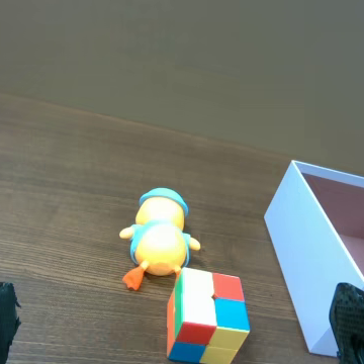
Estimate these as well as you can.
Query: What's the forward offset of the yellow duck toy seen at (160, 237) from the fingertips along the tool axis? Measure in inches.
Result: 6.8 inches
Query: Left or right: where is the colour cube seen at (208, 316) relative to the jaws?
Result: right
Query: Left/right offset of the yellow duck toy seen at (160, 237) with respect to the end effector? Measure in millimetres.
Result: 14 millimetres to the left
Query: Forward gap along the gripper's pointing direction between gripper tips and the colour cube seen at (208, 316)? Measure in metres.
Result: 0.095 metres
